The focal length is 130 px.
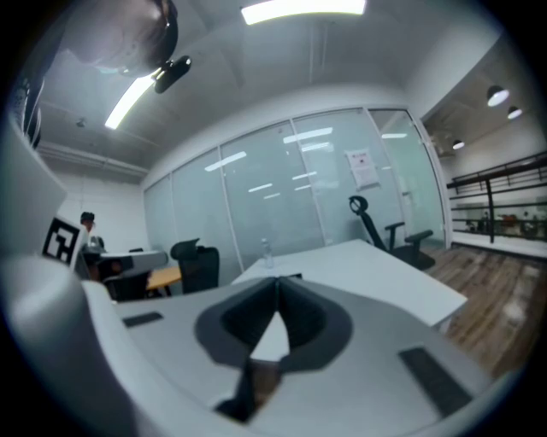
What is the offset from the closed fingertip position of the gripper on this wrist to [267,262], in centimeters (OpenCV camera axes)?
(-6.8, 30.2, 83.6)

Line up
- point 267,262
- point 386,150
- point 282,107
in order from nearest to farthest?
point 267,262
point 386,150
point 282,107

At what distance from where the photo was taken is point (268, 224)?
1520 millimetres

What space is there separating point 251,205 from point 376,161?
1639 mm

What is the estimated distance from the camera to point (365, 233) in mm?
1309

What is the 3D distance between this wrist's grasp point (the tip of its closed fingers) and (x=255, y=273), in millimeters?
881

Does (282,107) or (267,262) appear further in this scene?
(282,107)

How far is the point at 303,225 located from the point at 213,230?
1218 mm

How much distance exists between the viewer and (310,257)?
980 mm

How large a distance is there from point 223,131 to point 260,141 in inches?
26.79

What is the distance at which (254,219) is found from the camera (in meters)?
1.555

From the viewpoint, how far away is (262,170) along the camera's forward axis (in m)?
1.541

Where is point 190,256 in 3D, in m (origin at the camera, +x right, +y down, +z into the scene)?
(-0.626, 0.294, 0.804)

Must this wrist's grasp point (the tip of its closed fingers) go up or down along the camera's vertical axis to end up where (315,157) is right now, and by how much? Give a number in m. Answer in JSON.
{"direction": "up", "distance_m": 0.747}

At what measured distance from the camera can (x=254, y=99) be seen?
159.0 cm

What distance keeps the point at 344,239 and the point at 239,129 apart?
6.679 feet

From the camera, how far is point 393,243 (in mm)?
1153

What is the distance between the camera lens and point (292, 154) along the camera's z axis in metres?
1.471

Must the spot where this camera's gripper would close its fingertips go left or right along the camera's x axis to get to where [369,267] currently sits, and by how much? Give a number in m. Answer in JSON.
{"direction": "right", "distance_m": 0.471}

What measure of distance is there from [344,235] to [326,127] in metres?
1.362

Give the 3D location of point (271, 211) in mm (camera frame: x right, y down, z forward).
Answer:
(-66, -54, 1516)

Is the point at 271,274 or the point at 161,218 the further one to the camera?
the point at 161,218

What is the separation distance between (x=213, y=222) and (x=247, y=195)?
0.630m

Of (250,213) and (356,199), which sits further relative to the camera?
(250,213)

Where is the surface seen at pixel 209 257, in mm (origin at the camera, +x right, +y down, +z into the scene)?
(-506, 314, 881)

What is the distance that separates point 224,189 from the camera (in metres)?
1.641

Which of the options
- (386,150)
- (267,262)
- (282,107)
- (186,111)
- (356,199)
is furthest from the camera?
(186,111)
